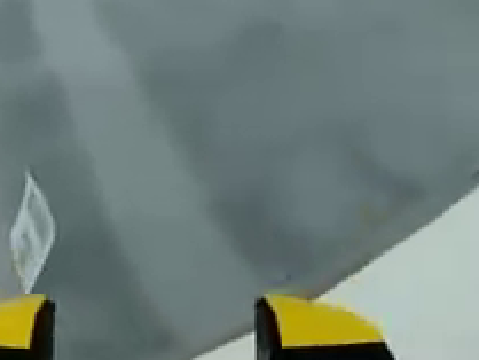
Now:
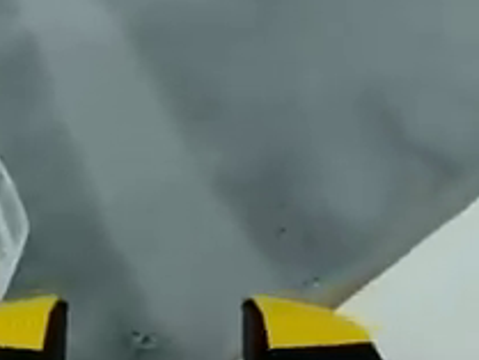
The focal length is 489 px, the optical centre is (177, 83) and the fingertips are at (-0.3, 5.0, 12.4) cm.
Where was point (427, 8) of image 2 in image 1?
[411, 49]
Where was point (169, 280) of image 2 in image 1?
[169, 281]
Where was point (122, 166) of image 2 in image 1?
[133, 189]
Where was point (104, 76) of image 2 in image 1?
[119, 112]
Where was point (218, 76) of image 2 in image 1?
[218, 113]
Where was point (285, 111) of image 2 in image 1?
[274, 142]
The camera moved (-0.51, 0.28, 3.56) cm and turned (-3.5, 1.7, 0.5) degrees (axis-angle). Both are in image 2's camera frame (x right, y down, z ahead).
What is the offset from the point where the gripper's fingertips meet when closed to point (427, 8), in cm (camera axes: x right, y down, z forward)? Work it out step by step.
Same point in image 1: (411, 49)
Lens distortion: too large to triangulate
Depth by eye ~ 25.6 cm
Right of the camera ~ 14.6 cm
Down from the camera ~ -4.4 cm
From the fingertips = (right, down, depth) - fingertips = (14.6, -4.4, 25.6) - (-0.3, 5.0, 12.4) = (14.9, -9.4, 13.2) cm
Between the fingers? no
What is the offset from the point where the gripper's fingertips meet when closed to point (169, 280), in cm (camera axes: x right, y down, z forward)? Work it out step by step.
Same point in image 1: (169, 281)
Lens distortion: too large to triangulate
Depth by eye ~ 15.7 cm
Right of the camera ~ -0.3 cm
Down from the camera ~ 6.7 cm
From the fingertips = (right, down, depth) - fingertips = (-0.3, 6.7, 15.7) - (-0.3, 5.0, 12.4) = (0.0, 1.7, 3.3) cm
Between the fingers? no
